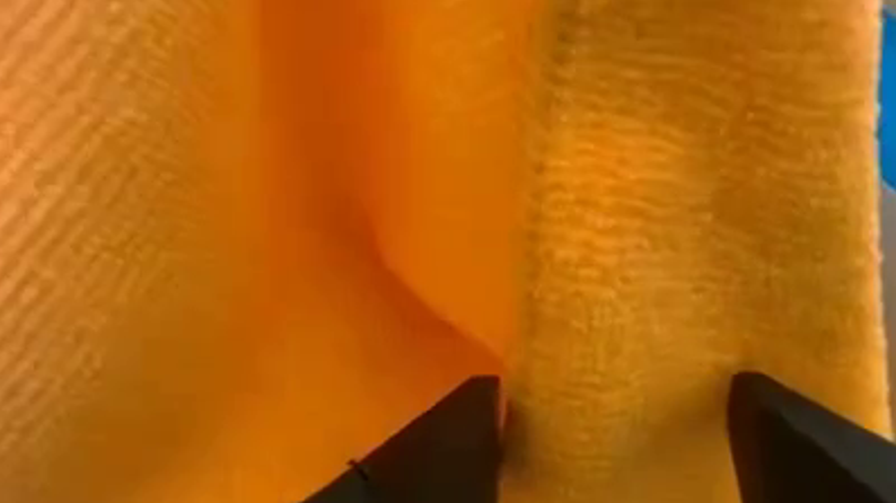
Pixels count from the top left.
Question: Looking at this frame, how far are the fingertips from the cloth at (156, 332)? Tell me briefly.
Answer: From the fingertips, the distance to the cloth at (156, 332) comes to 6.5 centimeters.

